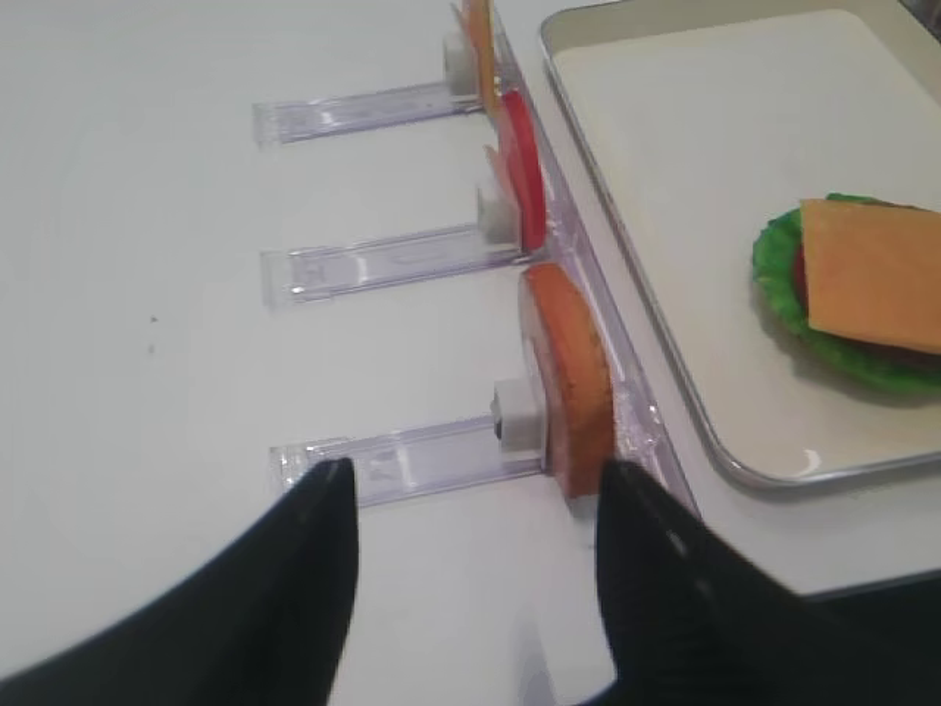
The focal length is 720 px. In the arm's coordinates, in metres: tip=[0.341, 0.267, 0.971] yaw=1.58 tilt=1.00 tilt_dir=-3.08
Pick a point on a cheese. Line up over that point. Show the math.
Cheese: at (871, 256)
Going straight down, the gripper lands at: (517, 692)
Error right in the image ≈ 0.176 m
Error up in the image ≈ 0.175 m
Image right, in the arm's axes = (cos(yaw), sin(yaw)) = (cos(1.58), sin(1.58)) = (-0.009, 1.000)
Image up, in the arm's axes = (-sin(yaw), cos(yaw)) = (-1.000, -0.009)
Move = error right × image right + error up × image up = 0.176 × (-0.009, 1.000) + 0.175 × (-1.000, -0.009) = (-0.177, 0.174) m
New position = tip + move = (0.341, 0.267) + (-0.177, 0.174) = (0.164, 0.441) m
Length of the move = √((-0.177)² + 0.174²) = 0.248 m
Lined up before the move (within 0.02 m)? 0.248 ≥ 0.02, so no
